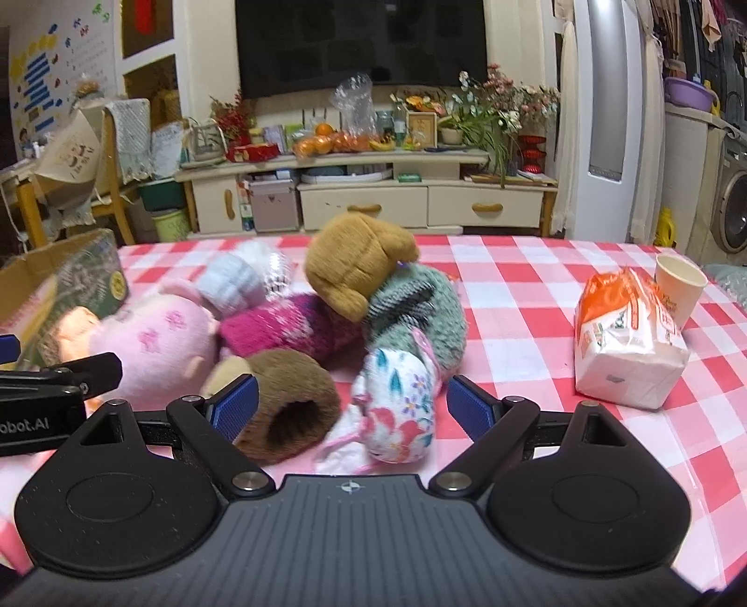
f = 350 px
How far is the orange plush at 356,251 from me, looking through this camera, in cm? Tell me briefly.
It's about 22.2 cm away.
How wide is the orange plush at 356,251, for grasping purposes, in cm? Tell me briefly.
About 6.6 cm across.
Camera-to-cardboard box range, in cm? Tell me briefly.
The camera is 27.6 cm from the cardboard box.
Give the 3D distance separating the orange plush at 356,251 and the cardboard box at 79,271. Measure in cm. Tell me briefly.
That's roughly 29.5 cm.
